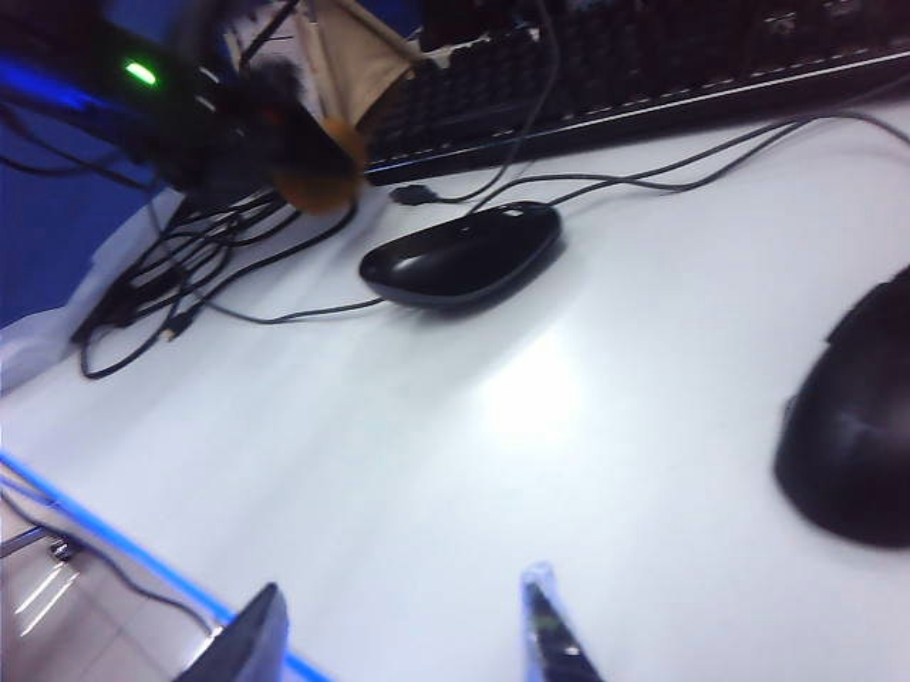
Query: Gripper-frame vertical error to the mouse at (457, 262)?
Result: 5.5 cm down
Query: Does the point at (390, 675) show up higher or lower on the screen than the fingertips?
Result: lower
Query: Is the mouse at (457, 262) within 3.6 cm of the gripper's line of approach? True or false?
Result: false
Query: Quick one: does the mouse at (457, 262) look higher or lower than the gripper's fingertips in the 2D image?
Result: higher
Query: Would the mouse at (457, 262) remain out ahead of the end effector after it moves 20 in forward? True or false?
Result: false
